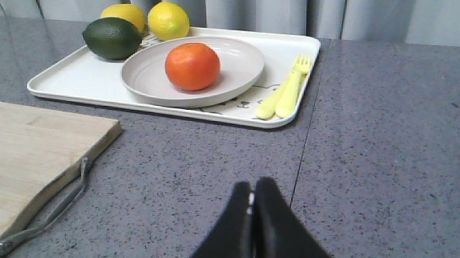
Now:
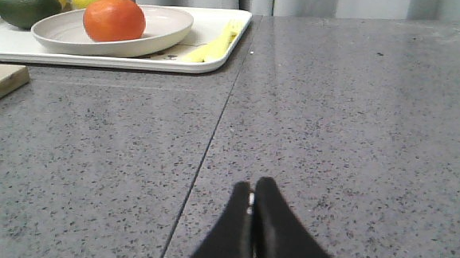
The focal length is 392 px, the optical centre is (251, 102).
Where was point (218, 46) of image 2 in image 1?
[289, 94]
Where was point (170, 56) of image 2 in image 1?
[243, 103]
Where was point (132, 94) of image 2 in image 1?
[212, 155]
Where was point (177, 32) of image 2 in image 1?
[251, 81]
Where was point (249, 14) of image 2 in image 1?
[318, 43]
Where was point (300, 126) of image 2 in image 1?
[372, 211]
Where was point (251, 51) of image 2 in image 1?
[320, 95]
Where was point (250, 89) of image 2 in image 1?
[321, 153]
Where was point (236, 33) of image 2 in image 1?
[306, 73]
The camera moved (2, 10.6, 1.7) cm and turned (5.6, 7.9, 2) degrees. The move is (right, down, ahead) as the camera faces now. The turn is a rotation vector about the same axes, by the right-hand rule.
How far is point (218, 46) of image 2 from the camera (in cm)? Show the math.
In image 1: (289, 94)
Lens distortion: small
Without the rotation = (289, 94) rotated by (-5.6, -7.9, -2) degrees = (235, 132)
Disparity in y = 132 − 46 = 86 px
Pixels from centre = 132 − 102 = 30 px
Depth = (focal length × move down − pixels from centre × move ahead) ÷ disparity = (392 × 10.6 − 30 × 1.7) ÷ 86 = (4155.2 − 51) ÷ 86 = 4104.2 ÷ 86 = 47.7 cm
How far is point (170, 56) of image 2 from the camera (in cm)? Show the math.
In image 1: (243, 103)
Lens distortion: small
Without the rotation = (243, 103) rotated by (-5.6, -7.9, -2) degrees = (189, 143)
Disparity in y = 143 − 56 = 87 px
Pixels from centre = 143 − 102 = 41 px
Depth = (focal length × move down − pixels from centre × move ahead) ÷ disparity = (392 × 10.6 − 41 × 1.7) ÷ 87 = (4155.2 − 69.7) ÷ 87 = 4085.5 ÷ 87 = 47.0 cm
